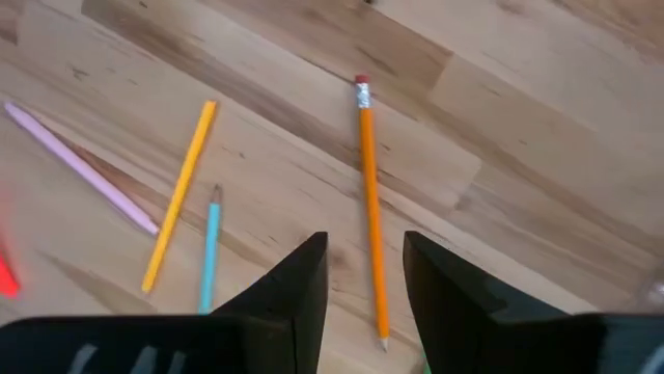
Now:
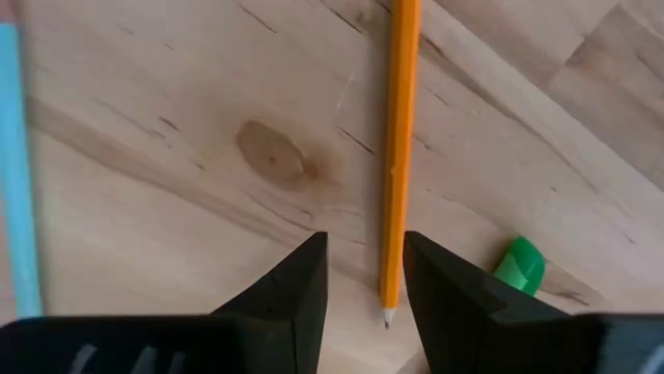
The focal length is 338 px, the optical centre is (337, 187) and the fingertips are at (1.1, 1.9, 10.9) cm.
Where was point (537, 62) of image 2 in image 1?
[438, 208]
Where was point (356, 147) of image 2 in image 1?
[357, 249]
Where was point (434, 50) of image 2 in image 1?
[390, 206]
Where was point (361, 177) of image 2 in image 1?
[361, 264]
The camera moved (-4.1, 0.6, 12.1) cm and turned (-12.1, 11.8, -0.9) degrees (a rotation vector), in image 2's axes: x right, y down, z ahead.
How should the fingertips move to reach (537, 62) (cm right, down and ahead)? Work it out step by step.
In image 1: (438, 208)
Lens distortion: small
Corrected for the turn = (438, 208) rotated by (12.1, -11.8, 0.9) degrees = (366, 138)
Disparity in x = 366 − 537 = -171 px
Pixels from centre = 366 − 337 = 29 px
Depth = (focal length × move right − pixels from centre × move ahead) / disparity = (338 × (-4.1) − 29 × 12.1) / (-171) = (-1385.8 − 350.9) / (-171) = -1736.7 / (-171) = 10.2 cm
Right of the camera = (x − centre x) × depth / focal length = (537 − 337) × 10.2 / 338 = 6.0 cm
Down from the camera = (y − centre y) × depth / focal length = (62 − 187) × 10.2 / 338 = -3.8 cm
Offset = (right, down, depth) − fingertips = (6.0, -3.8, 10.2) − (1.1, 1.9, 10.9) = (4.9, -5.7, -0.7) cm
If I closed now, would that point be between the fingertips? no
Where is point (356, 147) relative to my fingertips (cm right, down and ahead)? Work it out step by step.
In image 1: (357, 249)
Lens distortion: small
Corrected for the turn = (357, 249) rotated by (12.1, -11.8, 0.9) degrees = (287, 177)
Disparity in x = 287 − 356 = -69 px
Pixels from centre = 287 − 337 = -50 px
Depth = (focal length × move right − pixels from centre × move ahead) / disparity = (338 × (-4.1) − (-50) × 12.1) / (-69) = (-1385.8 − (-605)) / (-69) = -780.8 / (-69) = 11.3 cm
Right of the camera = (x − centre x) × depth / focal length = (356 − 337) × 11.3 / 338 = 0.6 cm
Down from the camera = (y − centre y) × depth / focal length = (147 − 187) × 11.3 / 338 = -1.3 cm
Offset = (right, down, depth) − fingertips = (0.6, -1.3, 11.3) − (1.1, 1.9, 10.9) = (-0.5, -3.2, 0.4) cm
If I closed now, would that point be between the fingertips? no
